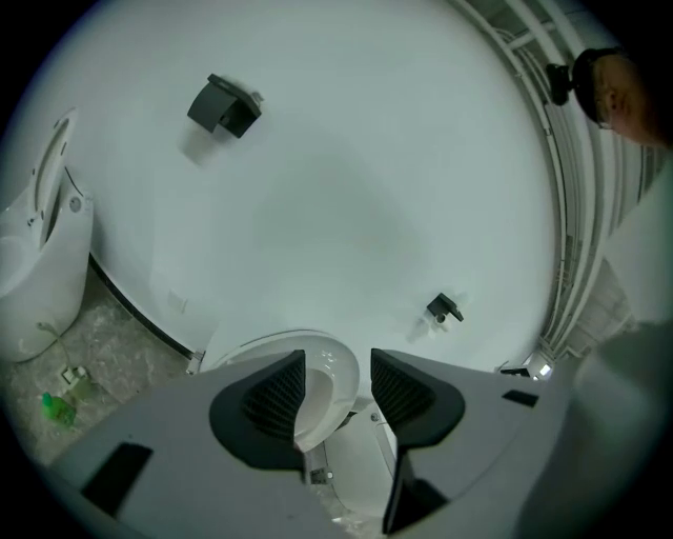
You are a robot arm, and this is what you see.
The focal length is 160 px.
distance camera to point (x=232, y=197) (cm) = 40.0
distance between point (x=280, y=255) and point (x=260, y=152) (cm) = 31.8
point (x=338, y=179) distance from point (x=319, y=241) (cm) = 19.6
